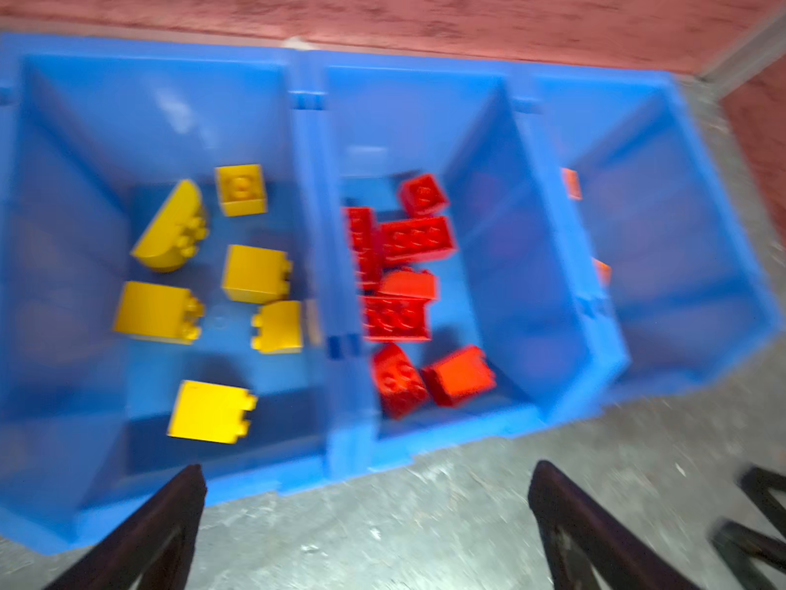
* **the yellow block at (211,406) forward separation from the fingertips along the gripper's axis:** 0.099 m
* **the yellow block at (211,406) horizontal offset from tool tip:** 0.097 m left
* **the yellow brick at (159,312) forward separation from the fingertips along the gripper's axis:** 0.131 m
* **the yellow brick at (159,312) side-to-side offset from the jaws:** 0.135 m left
